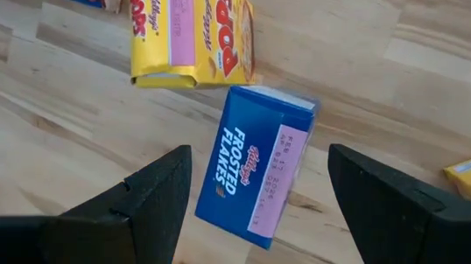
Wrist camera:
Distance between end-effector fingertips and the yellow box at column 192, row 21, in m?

0.077 meters.

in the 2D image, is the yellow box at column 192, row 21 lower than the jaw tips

No.

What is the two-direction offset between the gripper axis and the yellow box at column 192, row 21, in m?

Left by 0.033 meters and up by 0.046 meters.

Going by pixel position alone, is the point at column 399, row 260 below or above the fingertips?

Below.

